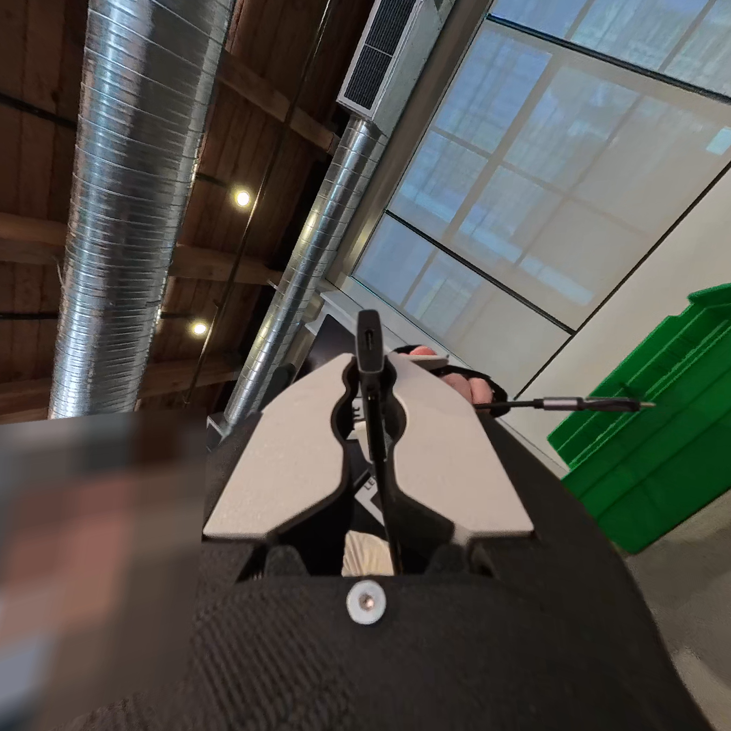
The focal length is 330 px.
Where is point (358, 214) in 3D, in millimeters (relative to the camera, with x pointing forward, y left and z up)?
(3154, 58, 1433)

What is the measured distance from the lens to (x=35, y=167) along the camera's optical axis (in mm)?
1833

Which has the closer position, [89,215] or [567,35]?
[89,215]

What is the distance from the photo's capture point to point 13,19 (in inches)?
59.34

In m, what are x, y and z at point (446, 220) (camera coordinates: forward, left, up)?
(2.930, -0.726, 1.286)

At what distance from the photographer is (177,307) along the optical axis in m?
2.958

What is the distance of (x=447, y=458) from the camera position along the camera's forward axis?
0.259ft

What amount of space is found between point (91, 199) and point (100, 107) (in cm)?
36.7

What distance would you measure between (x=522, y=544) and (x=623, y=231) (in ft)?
9.996

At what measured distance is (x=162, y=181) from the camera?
1.618 metres

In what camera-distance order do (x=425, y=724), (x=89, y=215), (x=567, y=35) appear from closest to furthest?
(x=425, y=724), (x=89, y=215), (x=567, y=35)

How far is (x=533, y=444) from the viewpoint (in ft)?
8.824

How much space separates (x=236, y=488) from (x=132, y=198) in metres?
2.008

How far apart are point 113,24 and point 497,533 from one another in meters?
2.001

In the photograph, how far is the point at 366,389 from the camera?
4.55 inches

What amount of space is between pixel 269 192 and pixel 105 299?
1686mm

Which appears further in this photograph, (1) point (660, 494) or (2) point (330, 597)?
(1) point (660, 494)

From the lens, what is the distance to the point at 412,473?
0.075 meters

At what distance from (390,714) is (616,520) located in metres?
0.410

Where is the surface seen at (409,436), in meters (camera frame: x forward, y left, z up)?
(0.086, -0.012, -0.019)

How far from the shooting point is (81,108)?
4.594ft

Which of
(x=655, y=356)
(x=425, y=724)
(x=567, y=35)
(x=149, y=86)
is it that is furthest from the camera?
(x=567, y=35)

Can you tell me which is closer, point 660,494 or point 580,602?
point 580,602
